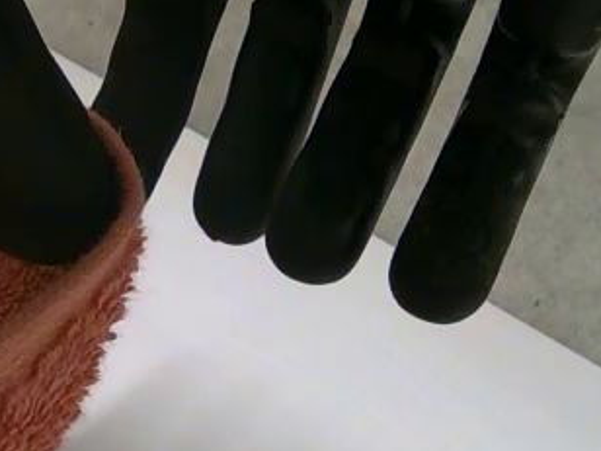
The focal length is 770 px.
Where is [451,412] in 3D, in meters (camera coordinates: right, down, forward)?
(0.083, 0.105, 0.432)

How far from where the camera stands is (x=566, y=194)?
60.6 centimetres

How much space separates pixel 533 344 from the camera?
0.588 meters

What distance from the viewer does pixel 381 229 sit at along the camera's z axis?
644 millimetres

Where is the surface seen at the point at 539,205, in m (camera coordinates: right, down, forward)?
(0.179, -0.013, 0.612)

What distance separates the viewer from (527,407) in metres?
0.480

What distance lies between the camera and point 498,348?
548 mm

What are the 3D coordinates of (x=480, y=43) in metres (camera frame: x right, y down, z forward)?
(0.131, -0.132, 0.600)

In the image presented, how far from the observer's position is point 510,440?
0.432 metres

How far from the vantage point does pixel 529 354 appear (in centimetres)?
56.8

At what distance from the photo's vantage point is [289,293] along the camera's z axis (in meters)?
0.470

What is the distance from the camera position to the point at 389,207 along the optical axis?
25.20 inches

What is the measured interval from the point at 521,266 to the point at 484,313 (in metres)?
0.051
